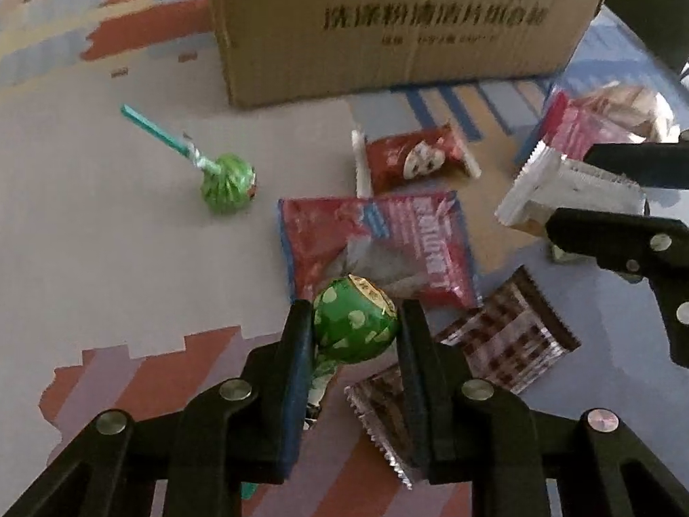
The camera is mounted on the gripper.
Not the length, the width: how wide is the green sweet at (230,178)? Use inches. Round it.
1 in.
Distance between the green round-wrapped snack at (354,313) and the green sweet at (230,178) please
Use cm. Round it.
10 cm.
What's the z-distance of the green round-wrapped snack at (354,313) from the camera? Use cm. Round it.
11 cm.
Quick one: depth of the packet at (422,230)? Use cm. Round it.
17 cm.
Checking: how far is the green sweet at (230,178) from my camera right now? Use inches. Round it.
7 in.
